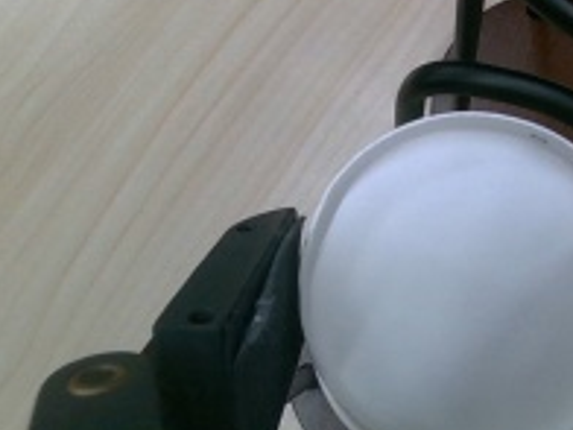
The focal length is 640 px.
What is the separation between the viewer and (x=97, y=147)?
0.876 ft

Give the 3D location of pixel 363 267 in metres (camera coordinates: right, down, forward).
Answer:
(0.011, 0.008, 0.090)

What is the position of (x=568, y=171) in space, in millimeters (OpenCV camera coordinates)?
(40, -6, 85)

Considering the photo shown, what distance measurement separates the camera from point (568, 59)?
0.757 feet

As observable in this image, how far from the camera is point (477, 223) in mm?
87

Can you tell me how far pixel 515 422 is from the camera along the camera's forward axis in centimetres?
8.1

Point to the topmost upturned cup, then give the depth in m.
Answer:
[477,288], 0.085 m

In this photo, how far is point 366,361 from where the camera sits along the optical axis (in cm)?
8.7

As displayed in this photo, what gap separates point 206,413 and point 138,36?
9.08 inches

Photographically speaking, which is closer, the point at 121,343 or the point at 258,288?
the point at 258,288

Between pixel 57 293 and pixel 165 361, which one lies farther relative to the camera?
pixel 57 293

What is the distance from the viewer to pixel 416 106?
0.131 meters

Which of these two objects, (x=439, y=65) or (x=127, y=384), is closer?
(x=127, y=384)

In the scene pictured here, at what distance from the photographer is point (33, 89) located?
0.912 ft

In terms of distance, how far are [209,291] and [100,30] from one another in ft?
0.746

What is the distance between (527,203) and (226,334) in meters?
0.045

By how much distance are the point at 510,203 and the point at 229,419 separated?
0.047 m

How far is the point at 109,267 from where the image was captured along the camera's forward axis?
0.254 meters
